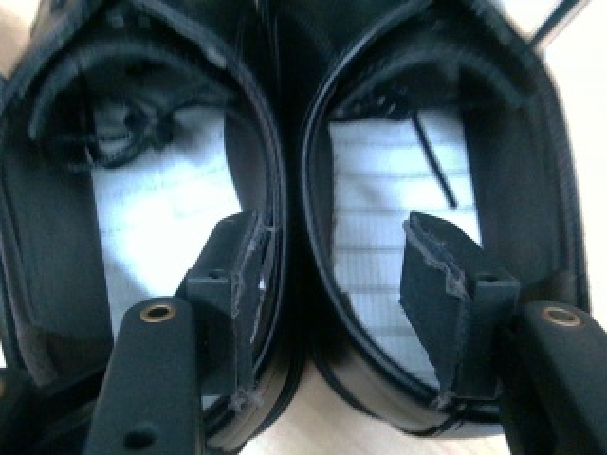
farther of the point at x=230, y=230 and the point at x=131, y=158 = The point at x=131, y=158
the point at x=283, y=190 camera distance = 0.108 m
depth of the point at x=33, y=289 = 0.114 m
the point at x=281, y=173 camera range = 0.113 m
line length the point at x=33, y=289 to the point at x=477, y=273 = 0.115 m
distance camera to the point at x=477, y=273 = 0.074 m
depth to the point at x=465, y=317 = 0.074 m
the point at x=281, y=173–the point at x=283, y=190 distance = 0.007 m
